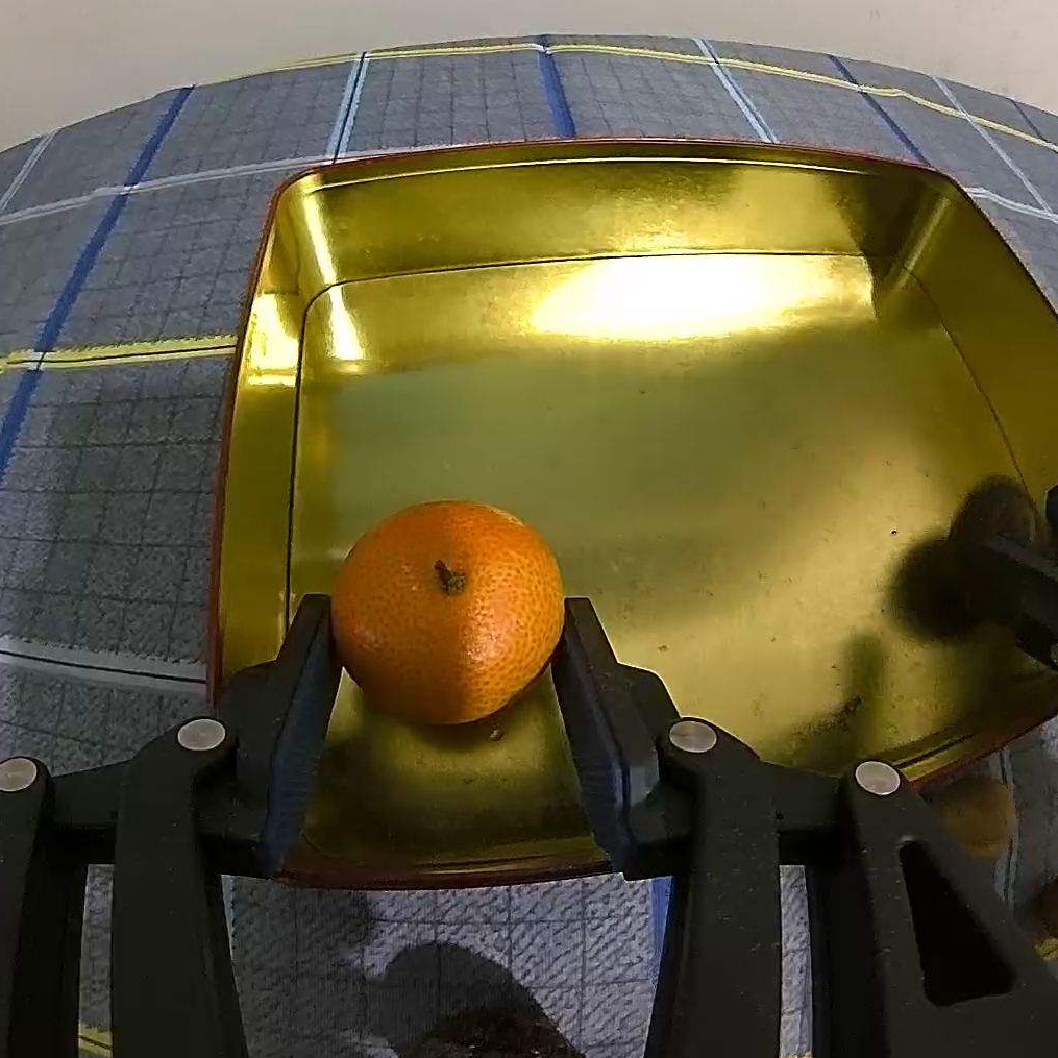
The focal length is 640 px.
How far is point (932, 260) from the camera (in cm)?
18.4
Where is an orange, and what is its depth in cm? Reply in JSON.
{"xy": [448, 595], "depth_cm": 9.9}
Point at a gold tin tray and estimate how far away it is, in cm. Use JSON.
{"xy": [743, 374], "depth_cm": 18.4}
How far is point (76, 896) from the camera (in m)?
0.06
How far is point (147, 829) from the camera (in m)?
0.06
